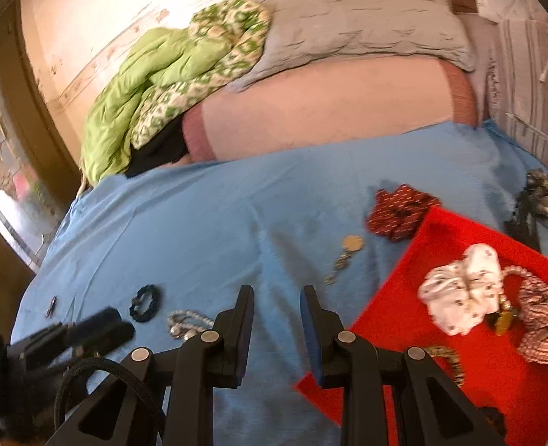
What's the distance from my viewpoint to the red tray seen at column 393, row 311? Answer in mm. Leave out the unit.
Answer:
180
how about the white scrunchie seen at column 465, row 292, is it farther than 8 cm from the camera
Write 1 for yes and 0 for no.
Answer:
1
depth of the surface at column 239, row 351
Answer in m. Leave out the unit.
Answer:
0.073
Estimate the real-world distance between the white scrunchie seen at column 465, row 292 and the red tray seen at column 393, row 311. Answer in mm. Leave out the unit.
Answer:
70
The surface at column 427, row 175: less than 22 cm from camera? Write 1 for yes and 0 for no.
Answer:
0
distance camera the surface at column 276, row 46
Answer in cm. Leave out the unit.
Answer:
40.7
